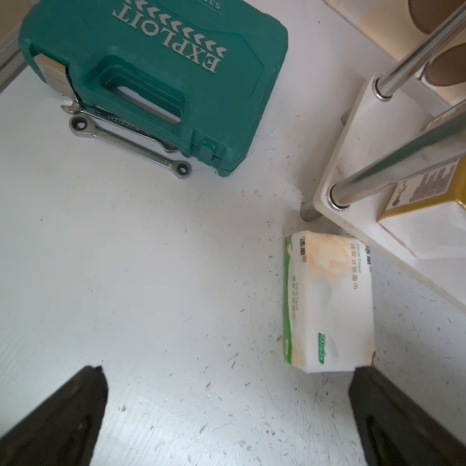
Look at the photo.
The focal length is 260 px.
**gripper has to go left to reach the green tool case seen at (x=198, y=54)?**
yes

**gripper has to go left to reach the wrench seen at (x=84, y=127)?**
yes

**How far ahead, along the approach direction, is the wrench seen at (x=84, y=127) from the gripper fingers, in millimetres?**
245 mm

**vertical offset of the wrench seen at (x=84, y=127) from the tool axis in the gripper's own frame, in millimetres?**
55 mm up

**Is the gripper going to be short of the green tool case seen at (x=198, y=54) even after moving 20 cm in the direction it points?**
yes

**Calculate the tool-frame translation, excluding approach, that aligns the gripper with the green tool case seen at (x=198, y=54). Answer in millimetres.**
33 mm left, 122 mm up

